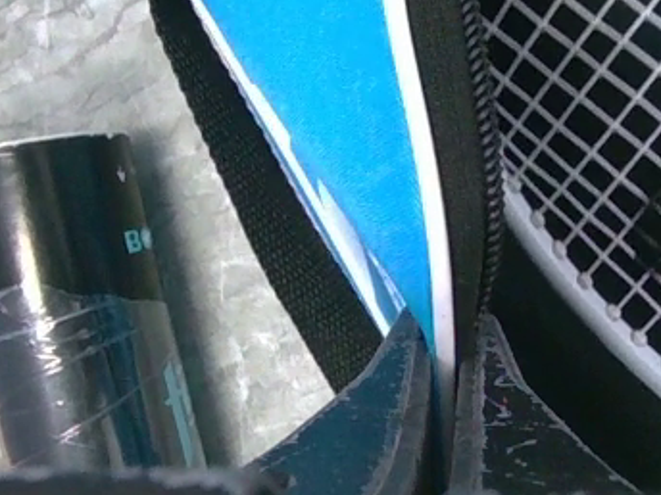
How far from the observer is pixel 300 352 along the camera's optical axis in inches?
13.82

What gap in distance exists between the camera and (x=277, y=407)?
35.7 cm

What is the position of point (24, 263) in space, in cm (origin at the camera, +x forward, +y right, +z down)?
(30.5, -10.1, 0.5)

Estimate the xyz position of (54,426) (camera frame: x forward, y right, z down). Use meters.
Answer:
(0.310, -0.092, 0.062)

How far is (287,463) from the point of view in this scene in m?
0.082

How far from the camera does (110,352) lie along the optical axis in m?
0.313

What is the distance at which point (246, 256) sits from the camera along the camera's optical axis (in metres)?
0.354

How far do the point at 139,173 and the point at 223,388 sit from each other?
0.095m

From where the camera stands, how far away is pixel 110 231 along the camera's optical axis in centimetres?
31.5

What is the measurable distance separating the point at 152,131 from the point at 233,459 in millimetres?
140

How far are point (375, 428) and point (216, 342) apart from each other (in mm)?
274

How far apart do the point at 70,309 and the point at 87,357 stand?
18mm

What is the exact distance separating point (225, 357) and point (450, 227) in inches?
9.98

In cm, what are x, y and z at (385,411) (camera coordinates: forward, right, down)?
(9.6, 0.7, 1.9)

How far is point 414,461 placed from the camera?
3.24 inches

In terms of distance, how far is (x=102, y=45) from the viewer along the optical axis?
13.99 inches

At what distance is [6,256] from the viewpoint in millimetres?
305

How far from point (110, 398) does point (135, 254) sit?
52 mm
